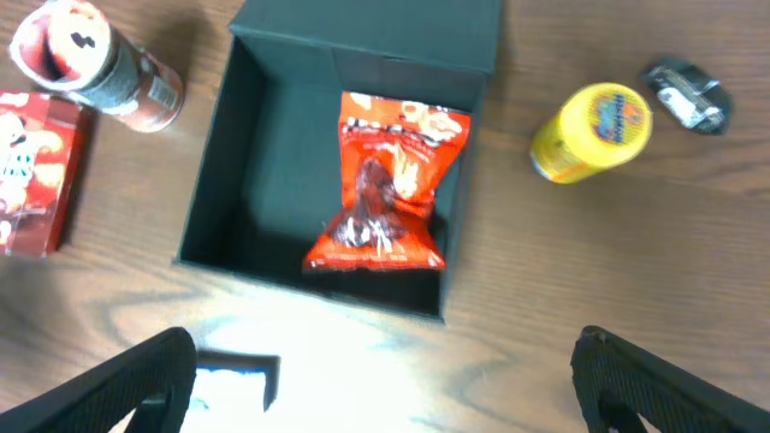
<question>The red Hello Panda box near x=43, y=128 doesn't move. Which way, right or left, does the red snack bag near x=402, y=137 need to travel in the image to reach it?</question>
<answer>Left.</answer>
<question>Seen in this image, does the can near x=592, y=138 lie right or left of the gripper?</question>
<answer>Right.</answer>
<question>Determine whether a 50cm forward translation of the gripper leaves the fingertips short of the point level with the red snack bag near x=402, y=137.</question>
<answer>No.</answer>
